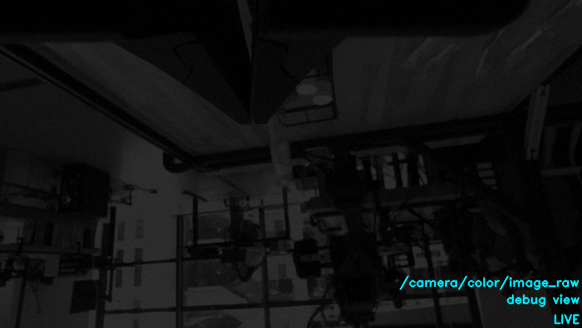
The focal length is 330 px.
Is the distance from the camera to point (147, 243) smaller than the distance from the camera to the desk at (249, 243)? No.
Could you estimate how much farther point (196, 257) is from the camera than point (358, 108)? Approx. 11.9 ft.
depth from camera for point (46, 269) Approx. 9.7 ft.
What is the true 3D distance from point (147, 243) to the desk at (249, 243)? Approx. 6.0 ft.
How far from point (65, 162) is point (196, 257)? Approx. 6.5 ft.
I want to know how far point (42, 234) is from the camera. Approx. 10.2 ft.
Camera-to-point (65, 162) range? Approx. 9.7 ft.
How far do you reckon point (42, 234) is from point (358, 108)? Approx. 11.8 ft.
